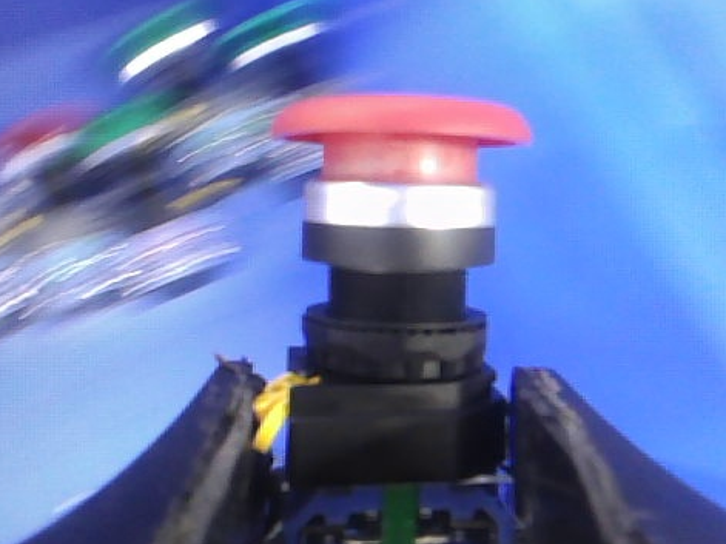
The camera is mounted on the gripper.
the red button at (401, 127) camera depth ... 10 centimetres
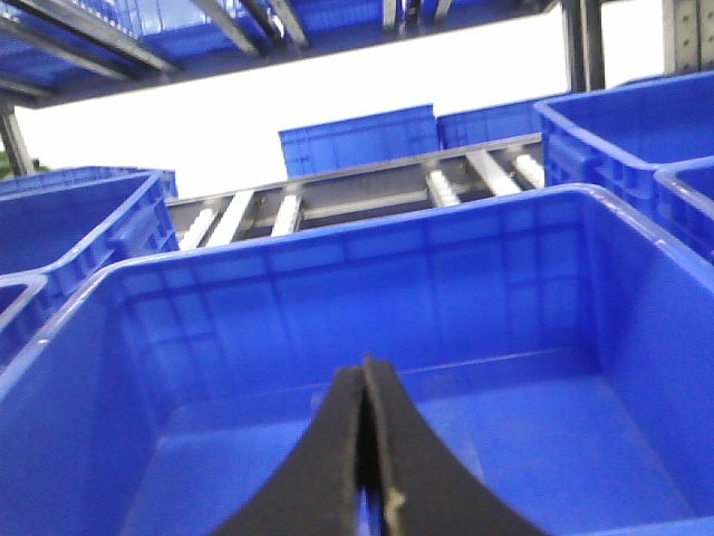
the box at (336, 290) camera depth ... 48 centimetres
